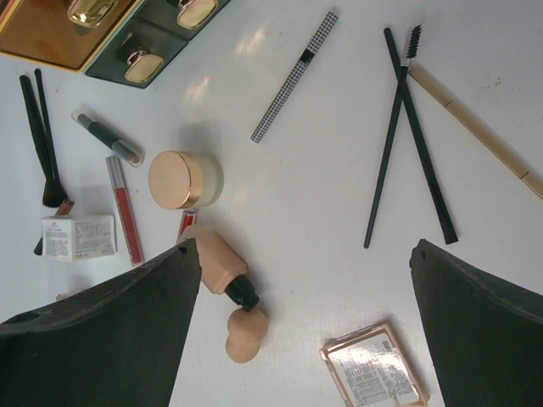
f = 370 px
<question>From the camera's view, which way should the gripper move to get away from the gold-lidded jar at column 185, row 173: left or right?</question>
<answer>Right.</answer>
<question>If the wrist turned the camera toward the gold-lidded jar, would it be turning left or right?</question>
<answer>Left.</answer>
